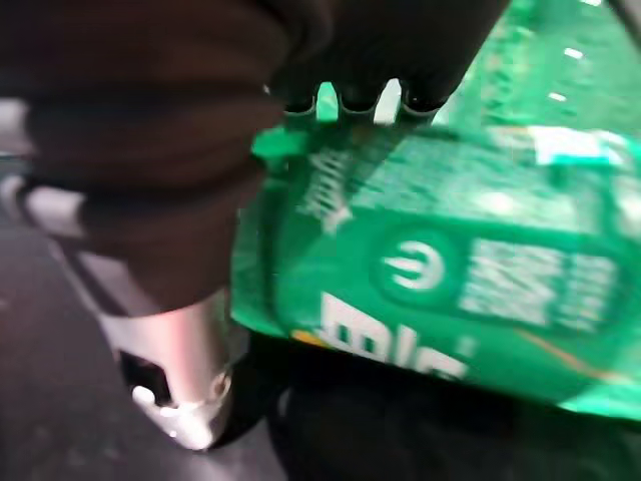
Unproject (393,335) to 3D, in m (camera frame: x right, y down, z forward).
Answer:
(0.024, 0.022, 0.087)

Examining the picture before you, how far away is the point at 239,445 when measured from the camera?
108 mm

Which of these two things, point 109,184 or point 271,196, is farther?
point 271,196

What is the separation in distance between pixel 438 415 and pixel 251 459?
0.213ft

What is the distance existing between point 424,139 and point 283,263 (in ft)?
0.17

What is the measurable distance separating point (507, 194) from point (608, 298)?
33 millimetres

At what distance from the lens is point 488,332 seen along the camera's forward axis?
3.18 inches

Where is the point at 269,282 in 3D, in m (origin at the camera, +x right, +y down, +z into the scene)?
(-0.010, 0.008, 0.093)

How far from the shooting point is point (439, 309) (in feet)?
0.27

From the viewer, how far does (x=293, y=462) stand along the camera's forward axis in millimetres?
105

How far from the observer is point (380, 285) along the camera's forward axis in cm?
8.3

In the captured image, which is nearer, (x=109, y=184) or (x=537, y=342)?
(x=109, y=184)

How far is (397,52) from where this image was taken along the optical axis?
0.07 m

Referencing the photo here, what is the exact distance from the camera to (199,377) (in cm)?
8.3

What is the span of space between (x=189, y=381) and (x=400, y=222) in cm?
6.7

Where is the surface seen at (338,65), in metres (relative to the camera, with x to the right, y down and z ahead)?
(0.008, -0.047, 0.078)

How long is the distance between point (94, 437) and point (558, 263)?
0.492 feet

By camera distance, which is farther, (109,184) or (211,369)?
(211,369)

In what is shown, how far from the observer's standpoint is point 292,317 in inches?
3.72

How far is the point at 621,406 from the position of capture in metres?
0.08

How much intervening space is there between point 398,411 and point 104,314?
9.6cm
